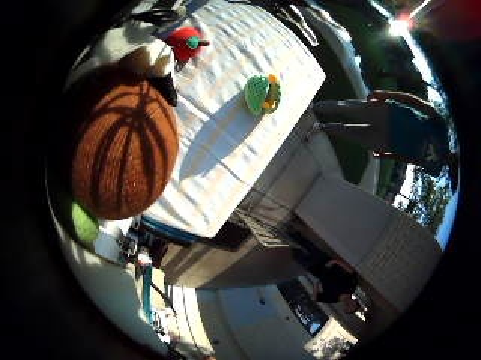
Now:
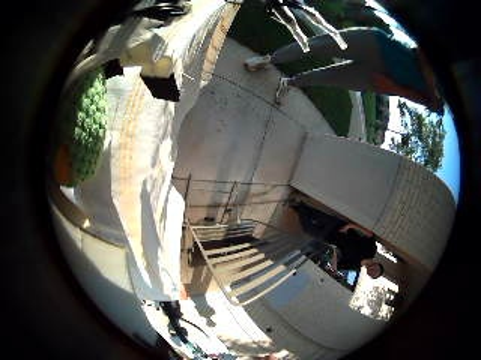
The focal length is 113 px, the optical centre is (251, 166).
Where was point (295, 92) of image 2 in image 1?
[322, 136]
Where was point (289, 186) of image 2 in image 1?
[292, 213]
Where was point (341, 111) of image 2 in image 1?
[357, 163]
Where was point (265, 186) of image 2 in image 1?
[273, 203]
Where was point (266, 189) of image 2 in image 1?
[274, 207]
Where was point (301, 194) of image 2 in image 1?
[300, 223]
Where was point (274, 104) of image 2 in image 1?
[303, 140]
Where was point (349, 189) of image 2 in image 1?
[343, 227]
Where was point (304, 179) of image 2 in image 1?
[307, 210]
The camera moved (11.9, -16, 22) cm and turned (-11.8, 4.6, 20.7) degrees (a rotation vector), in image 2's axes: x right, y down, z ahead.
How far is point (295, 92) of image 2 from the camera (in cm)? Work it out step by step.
In image 1: (322, 136)
Lens distortion: too large to triangulate
Depth by eye ≈ 113.4 cm
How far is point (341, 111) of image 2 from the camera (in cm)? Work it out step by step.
In image 1: (357, 163)
Lens distortion: too large to triangulate
Depth by eye ≈ 187.0 cm
